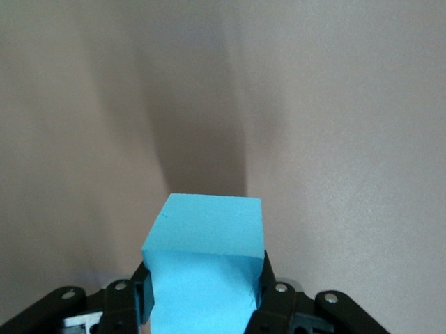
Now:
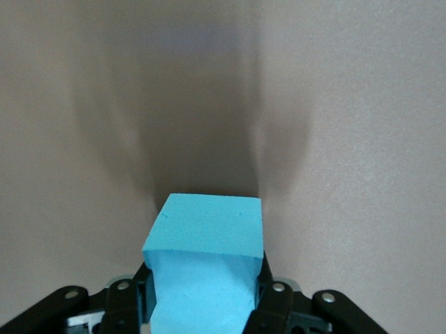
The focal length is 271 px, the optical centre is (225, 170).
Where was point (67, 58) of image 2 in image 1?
[2, 206]
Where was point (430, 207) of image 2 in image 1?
hidden
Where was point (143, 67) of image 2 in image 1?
[43, 207]
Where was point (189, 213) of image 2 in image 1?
moved
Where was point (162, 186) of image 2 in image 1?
[69, 274]
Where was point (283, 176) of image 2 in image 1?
[134, 261]
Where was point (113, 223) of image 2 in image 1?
hidden
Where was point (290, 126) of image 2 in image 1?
[127, 233]
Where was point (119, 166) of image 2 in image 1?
[43, 264]
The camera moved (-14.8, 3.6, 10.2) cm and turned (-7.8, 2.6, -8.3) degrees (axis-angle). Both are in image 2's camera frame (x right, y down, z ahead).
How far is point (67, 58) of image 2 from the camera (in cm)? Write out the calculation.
Same point in image 1: (2, 206)
Lens distortion: small
Corrected for the turn = (2, 206) rotated by (7.8, -2.6, 8.3) degrees = (-20, 135)
Shift in x = -20 − 67 = -87 px
Pixels from centre = -20 − 225 = -245 px
Depth = (focal length × move right − pixels from centre × move ahead) / shift = (271 × (-14.8) − (-245) × 10.2) / (-87) = (-4010.8 − (-2499)) / (-87) = -1511.8 / (-87) = 17.4 cm
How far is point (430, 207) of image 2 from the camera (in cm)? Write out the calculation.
Same point in image 1: hidden, so can't triangulate
Depth ≈ 15.7 cm
